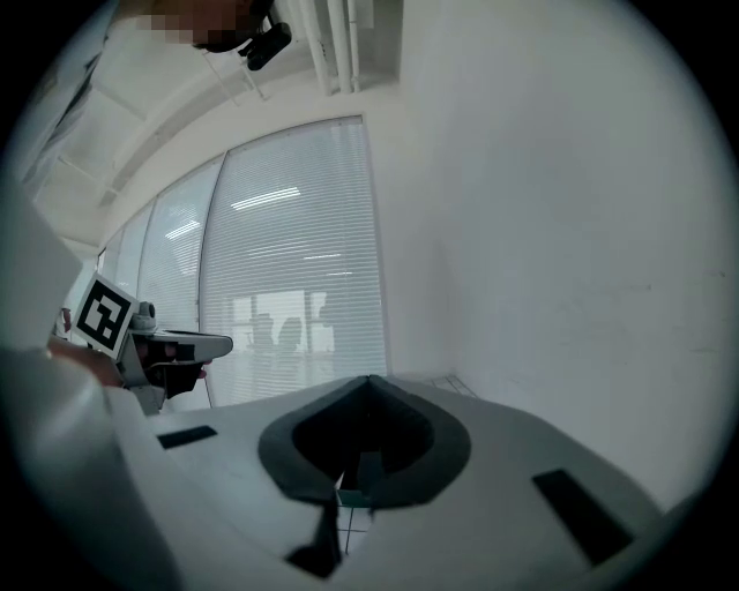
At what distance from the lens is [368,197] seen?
0.764m

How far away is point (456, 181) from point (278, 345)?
38.45 inches

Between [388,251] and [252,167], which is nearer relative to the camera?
[388,251]

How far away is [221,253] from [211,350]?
38.15 inches

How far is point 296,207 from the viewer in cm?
78.4

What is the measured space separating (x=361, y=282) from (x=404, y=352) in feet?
1.135

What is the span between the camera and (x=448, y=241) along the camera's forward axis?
2.132ft

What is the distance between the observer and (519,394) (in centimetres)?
29.9

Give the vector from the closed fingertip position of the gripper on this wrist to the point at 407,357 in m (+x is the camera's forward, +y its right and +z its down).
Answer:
(0.586, 0.159, 0.209)

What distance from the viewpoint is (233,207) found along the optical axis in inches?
32.15

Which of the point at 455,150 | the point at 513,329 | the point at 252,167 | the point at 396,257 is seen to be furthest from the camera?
the point at 252,167

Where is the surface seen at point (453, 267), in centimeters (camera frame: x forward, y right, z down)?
(64.1, 32.4, -10.6)

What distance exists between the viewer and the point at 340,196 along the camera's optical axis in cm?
77.5

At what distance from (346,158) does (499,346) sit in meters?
1.062

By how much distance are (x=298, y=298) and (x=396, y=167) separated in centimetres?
80.0

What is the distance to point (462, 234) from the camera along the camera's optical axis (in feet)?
1.760

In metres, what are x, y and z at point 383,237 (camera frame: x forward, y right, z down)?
(0.743, 0.059, -0.251)

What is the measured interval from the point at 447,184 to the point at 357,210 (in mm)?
406

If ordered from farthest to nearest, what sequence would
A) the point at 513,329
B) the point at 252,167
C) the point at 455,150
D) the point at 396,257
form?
1. the point at 252,167
2. the point at 396,257
3. the point at 455,150
4. the point at 513,329

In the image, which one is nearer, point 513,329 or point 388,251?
point 513,329

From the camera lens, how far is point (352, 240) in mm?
755

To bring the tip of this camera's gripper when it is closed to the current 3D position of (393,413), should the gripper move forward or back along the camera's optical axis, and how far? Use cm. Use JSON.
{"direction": "back", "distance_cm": 3.0}

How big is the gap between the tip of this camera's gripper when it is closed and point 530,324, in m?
0.379

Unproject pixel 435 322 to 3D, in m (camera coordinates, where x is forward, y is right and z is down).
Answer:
(0.696, 0.272, 0.119)

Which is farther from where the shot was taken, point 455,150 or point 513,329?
point 455,150

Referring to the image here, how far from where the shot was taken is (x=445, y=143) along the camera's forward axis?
1.634 ft

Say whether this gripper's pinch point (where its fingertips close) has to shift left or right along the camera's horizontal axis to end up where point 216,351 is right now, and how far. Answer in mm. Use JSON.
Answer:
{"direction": "left", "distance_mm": 177}
